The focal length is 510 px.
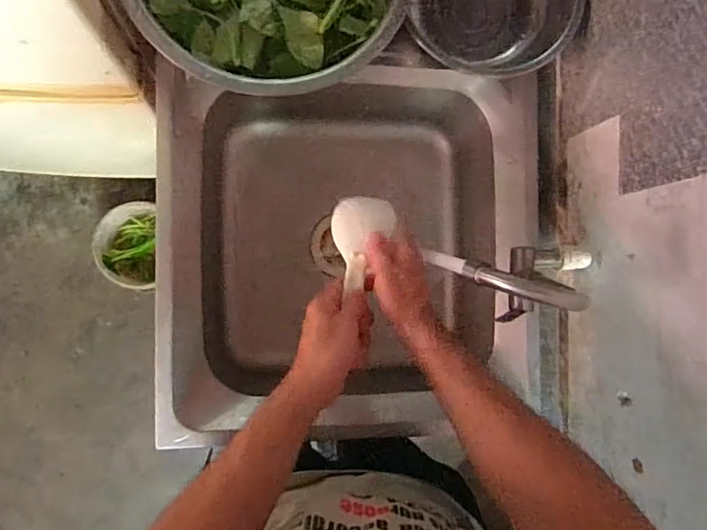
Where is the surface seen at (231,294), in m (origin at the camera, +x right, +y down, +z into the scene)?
(-0.192, 0.047, 0.805)

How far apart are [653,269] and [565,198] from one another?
196 millimetres

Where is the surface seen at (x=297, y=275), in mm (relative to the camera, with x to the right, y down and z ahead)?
(-94, 17, 857)

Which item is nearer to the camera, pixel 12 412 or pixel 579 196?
pixel 579 196

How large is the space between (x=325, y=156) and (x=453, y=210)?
9.13 inches

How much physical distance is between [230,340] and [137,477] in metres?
0.887

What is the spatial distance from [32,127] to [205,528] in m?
1.037

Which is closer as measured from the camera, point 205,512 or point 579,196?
point 205,512

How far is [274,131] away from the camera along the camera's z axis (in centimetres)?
82.1

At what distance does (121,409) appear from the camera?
141.9 cm

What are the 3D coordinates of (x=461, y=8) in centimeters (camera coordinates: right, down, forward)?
(15.1, -35.7, 71.5)

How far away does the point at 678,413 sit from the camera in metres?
0.506

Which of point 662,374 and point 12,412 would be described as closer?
point 662,374

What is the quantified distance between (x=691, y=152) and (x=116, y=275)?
1.250m

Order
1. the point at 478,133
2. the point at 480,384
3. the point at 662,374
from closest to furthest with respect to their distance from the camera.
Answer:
the point at 480,384
the point at 662,374
the point at 478,133

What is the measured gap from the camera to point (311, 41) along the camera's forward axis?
596 millimetres

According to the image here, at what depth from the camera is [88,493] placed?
1387mm

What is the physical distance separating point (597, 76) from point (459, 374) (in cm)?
42.7

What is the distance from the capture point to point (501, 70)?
69.4cm

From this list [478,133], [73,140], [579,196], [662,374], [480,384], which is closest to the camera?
[480,384]

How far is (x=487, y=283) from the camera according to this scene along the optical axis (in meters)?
0.459

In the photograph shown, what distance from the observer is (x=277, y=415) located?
462 millimetres

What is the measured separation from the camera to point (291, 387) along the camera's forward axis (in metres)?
0.473
